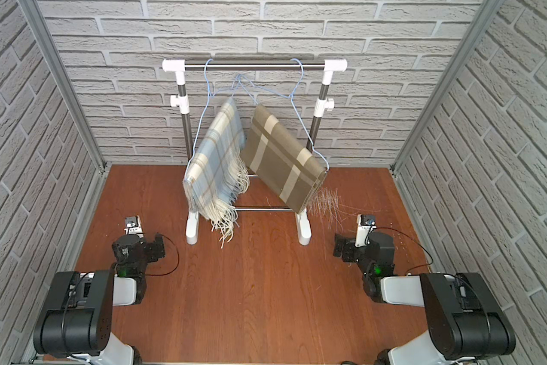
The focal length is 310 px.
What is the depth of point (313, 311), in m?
0.874
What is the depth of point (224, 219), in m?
1.036
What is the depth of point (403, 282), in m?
0.622
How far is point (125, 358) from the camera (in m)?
0.642
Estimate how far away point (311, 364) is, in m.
0.792
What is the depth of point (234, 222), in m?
1.052
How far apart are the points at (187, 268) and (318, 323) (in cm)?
41.0
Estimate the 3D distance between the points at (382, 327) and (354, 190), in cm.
48.5
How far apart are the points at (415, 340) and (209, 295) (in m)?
0.523
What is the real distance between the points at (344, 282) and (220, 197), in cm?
46.4
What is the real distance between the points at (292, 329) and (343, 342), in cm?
13.7
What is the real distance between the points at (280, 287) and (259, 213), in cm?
27.0
